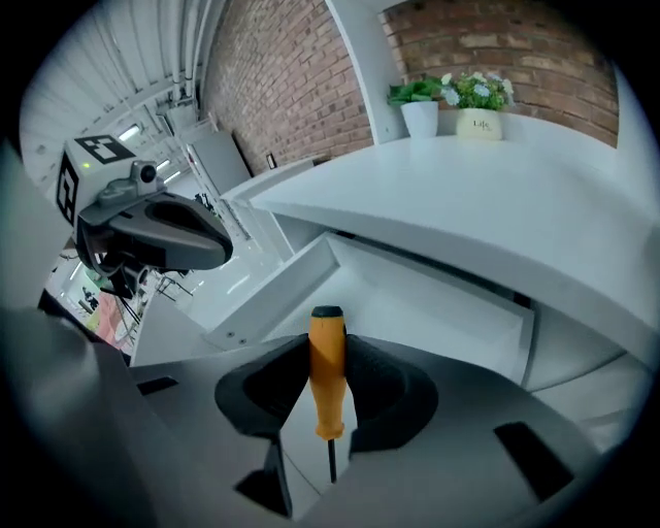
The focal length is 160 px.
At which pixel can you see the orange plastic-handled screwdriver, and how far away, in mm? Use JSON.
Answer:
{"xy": [328, 377], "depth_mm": 92}

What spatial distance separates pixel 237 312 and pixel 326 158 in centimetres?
100.1

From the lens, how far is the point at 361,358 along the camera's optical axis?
79 millimetres

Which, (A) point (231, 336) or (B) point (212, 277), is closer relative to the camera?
(A) point (231, 336)

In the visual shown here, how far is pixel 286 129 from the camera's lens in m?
0.923

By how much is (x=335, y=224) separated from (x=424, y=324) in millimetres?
208

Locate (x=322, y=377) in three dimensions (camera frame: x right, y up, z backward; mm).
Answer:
(-5, -80, -93)

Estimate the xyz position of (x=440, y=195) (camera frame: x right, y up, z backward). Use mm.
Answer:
(60, 36, -70)

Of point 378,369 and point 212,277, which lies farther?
point 212,277

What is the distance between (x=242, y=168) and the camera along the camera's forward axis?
1724 millimetres

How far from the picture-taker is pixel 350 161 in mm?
221

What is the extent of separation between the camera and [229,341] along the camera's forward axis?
9.01 inches

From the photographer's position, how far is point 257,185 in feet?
2.240

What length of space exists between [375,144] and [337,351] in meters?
0.475

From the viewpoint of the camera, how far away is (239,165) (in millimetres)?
1682

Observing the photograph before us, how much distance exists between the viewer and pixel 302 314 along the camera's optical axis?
285mm

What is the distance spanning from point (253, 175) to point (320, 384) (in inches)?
99.59

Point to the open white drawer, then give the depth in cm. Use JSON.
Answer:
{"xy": [414, 299], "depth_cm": 21.7}

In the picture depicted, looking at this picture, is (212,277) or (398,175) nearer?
(398,175)
